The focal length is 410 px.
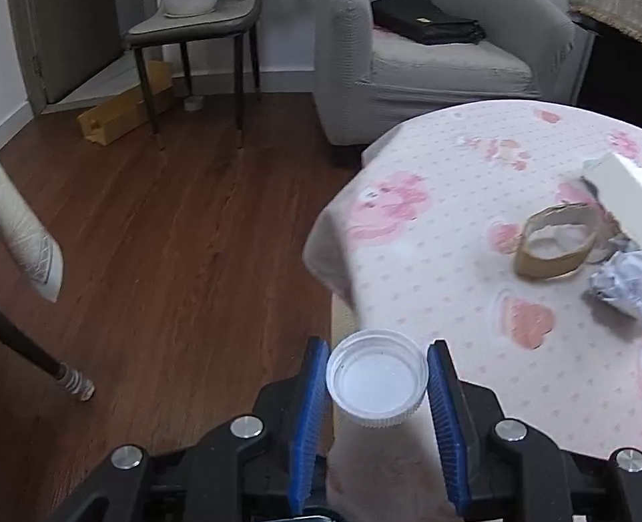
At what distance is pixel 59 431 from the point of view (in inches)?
24.94

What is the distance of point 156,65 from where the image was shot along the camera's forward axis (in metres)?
1.492

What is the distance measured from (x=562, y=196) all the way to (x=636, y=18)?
1.283m

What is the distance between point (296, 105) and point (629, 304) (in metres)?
1.525

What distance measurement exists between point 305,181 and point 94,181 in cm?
72.6

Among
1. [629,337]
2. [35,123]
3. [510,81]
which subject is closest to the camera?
[629,337]

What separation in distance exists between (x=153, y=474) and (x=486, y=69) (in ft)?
3.749

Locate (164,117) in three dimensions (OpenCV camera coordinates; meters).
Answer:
(-0.652, -0.568, 1.516)

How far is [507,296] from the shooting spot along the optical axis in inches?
7.65

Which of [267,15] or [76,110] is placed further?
[76,110]

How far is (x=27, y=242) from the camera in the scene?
0.431m

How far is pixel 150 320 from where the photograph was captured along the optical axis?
826 millimetres

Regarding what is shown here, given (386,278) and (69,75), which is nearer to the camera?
(386,278)

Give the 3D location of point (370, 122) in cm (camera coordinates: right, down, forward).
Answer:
(12.6, -36.7, 103.9)

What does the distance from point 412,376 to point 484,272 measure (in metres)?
0.109

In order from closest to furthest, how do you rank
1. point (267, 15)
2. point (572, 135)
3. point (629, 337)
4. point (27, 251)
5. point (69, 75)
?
point (629, 337)
point (572, 135)
point (27, 251)
point (267, 15)
point (69, 75)

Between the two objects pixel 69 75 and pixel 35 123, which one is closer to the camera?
pixel 35 123

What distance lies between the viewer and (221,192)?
1.136 m

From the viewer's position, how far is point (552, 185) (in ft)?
0.874

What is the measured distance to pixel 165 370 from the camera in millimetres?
743

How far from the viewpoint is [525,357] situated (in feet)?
0.551

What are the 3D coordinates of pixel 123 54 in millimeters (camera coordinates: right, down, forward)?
(-1406, -1373, 2321)

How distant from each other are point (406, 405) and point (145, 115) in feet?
5.496
